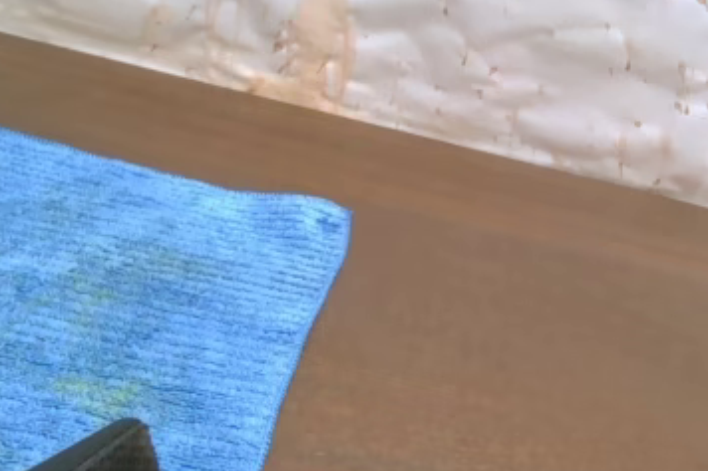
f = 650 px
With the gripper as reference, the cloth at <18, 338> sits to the left.
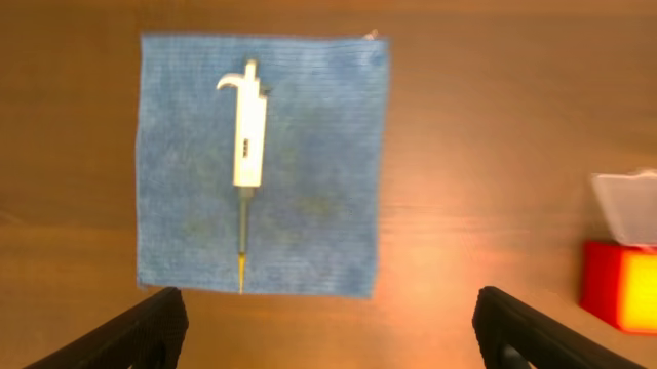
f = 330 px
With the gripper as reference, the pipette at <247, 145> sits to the left.
